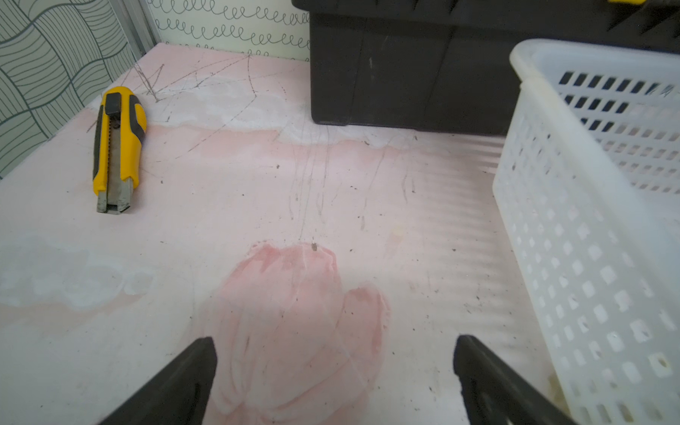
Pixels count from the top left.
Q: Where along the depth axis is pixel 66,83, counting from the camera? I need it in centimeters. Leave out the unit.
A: 28
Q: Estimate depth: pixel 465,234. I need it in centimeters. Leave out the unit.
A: 21
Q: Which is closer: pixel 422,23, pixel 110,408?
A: pixel 110,408
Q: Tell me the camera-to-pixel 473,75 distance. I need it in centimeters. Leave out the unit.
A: 22
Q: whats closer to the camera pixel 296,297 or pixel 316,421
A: pixel 316,421
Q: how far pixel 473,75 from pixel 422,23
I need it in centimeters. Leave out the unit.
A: 7
